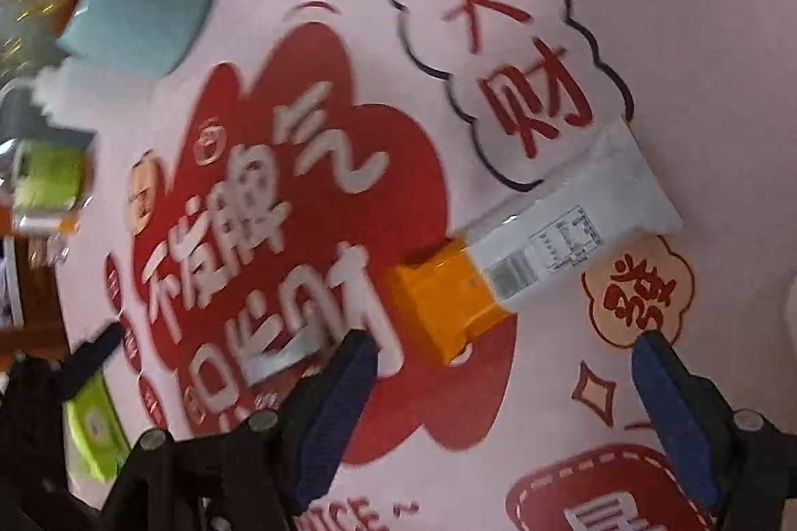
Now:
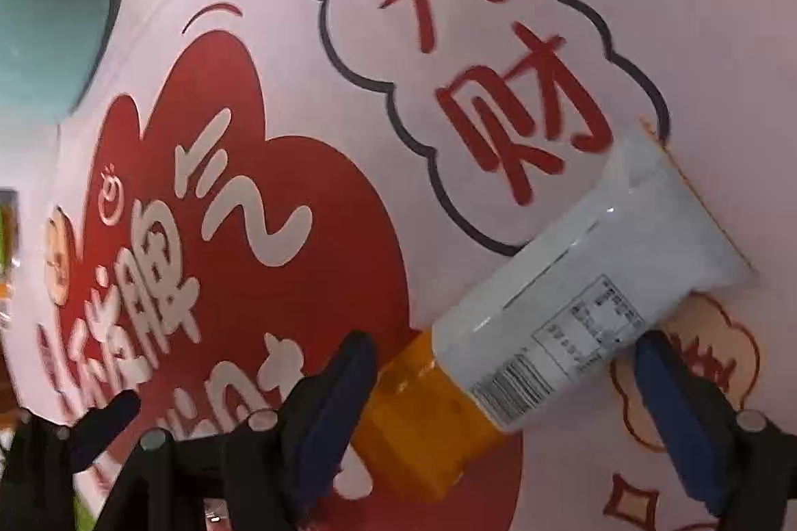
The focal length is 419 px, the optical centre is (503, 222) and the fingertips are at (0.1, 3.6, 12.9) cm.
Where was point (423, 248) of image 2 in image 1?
[462, 183]
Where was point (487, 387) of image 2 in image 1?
[496, 279]
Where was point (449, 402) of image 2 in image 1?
[468, 283]
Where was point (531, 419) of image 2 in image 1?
[525, 305]
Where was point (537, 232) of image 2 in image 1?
[538, 177]
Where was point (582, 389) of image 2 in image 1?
[560, 286]
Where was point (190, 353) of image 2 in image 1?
[270, 261]
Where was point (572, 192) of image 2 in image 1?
[563, 152]
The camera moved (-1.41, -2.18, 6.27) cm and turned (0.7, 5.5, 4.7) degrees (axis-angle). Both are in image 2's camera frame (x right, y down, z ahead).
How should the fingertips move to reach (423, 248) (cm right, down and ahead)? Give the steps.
In image 1: (462, 183)
Lens distortion: small
Corrected for the turn = (462, 183) rotated by (-0.7, -5.5, -4.7) degrees = (418, 193)
Parallax in y = 193 - 248 = -55 px
Pixels from centre = 193 - 222 = -29 px
Depth = (focal length · move down - pixels from centre · move ahead) / parallax = (419 · (-2.18) - (-29) · 6.27) / (-55) = (-913.42 - (-181.83)) / (-55) = -731.59 / (-55) = 13.3 cm
Right of the camera = (x - centre x) · depth / focal length = (423 - 503) · 13.3 / 419 = -2.5 cm
Down from the camera = (y - centre y) · depth / focal length = (248 - 222) · 13.3 / 419 = 0.8 cm
From the fingertips = (right, down, depth) - fingertips = (-2.5, 0.8, 13.3) - (0.1, 3.6, 12.9) = (-2.6, -2.8, 0.4) cm
Between the fingers? no
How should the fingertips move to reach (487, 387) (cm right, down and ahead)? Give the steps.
In image 1: (496, 279)
Lens distortion: too large to triangulate
Depth by eye ≈ 11.0 cm
Right of the camera ≈ -0.4 cm
Down from the camera ≈ 4.6 cm
From the fingertips = (right, down, depth) - fingertips = (-0.4, 4.6, 11.0) - (0.1, 3.6, 12.9) = (-0.5, 1.0, -1.9) cm
Between the fingers? yes
